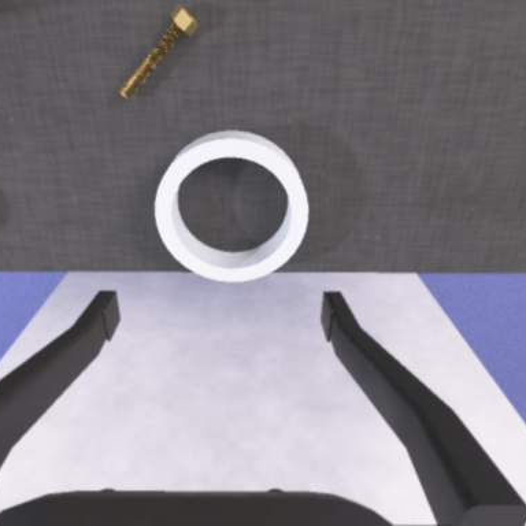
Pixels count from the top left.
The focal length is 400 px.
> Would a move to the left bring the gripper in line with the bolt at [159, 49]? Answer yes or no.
yes
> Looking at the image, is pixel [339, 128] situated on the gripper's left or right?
From what I can see, right.
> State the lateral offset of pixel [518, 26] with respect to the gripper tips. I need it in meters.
Probably 0.164 m right.
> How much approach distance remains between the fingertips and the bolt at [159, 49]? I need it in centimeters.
Approx. 9.1 cm.
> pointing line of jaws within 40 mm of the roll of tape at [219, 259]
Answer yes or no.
yes
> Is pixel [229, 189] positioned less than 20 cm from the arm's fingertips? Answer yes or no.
yes
